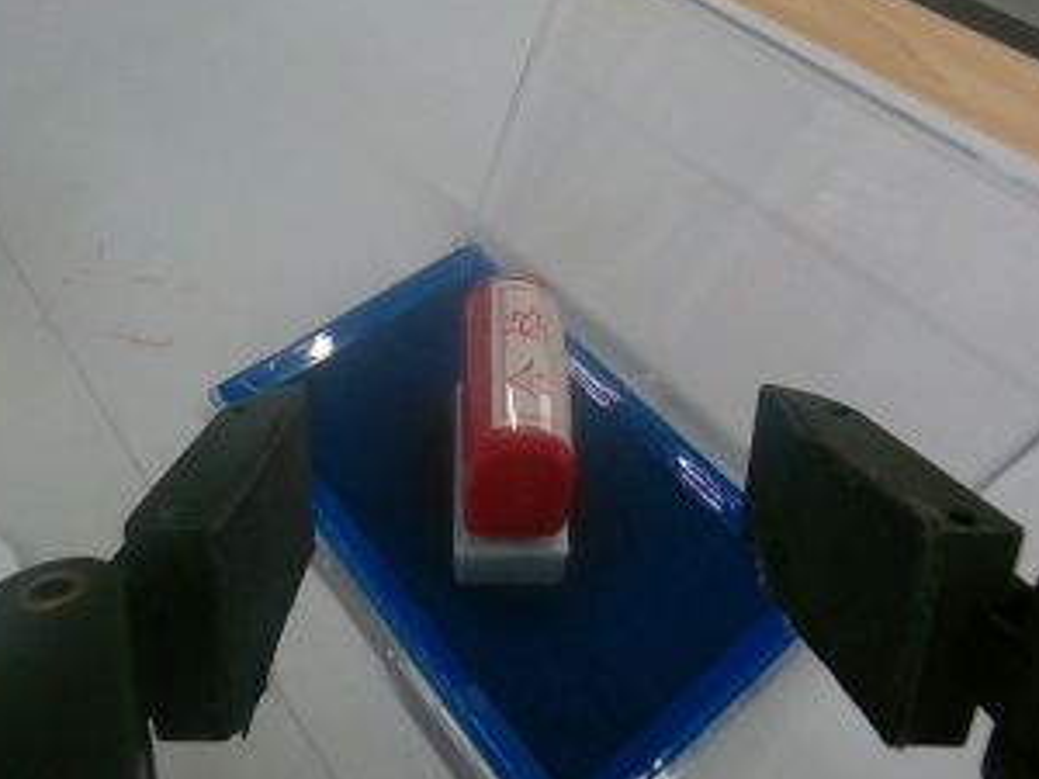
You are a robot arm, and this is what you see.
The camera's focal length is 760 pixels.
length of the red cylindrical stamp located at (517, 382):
5 centimeters
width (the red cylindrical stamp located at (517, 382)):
2 centimeters
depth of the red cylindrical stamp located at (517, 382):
13 centimeters
